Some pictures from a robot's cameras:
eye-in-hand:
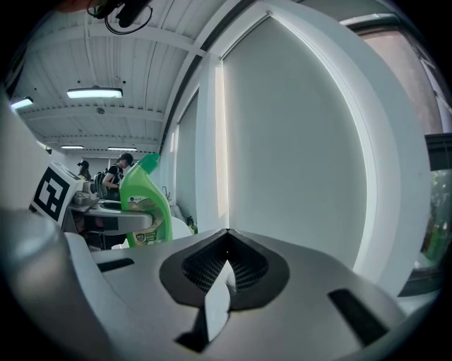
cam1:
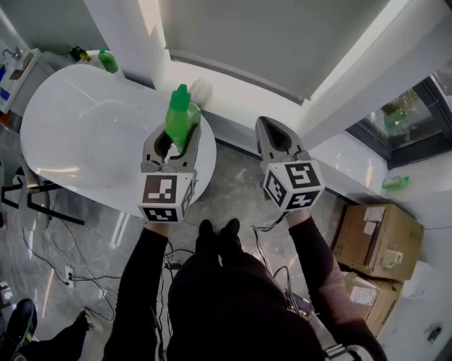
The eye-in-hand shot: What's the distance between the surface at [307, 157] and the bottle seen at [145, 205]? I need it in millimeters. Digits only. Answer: 521
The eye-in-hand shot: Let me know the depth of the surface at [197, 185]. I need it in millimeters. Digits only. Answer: 801
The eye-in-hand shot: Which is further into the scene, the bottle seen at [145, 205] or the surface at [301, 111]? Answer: surface at [301, 111]
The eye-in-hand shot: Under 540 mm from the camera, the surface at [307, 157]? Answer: Yes
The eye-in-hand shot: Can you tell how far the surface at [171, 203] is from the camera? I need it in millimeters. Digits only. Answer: 1452
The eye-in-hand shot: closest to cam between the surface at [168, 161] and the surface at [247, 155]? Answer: surface at [247, 155]
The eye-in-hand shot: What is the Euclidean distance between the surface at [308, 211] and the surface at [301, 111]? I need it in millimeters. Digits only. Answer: 432
